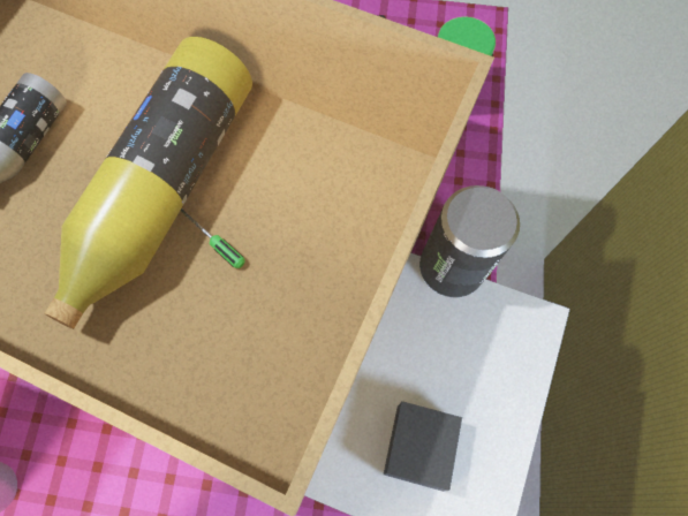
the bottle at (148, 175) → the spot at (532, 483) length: 1075 mm
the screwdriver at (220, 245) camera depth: 655 mm
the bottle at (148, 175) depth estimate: 600 mm
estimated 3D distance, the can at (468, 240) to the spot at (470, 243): 3 mm
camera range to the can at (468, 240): 556 mm
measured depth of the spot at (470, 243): 555 mm
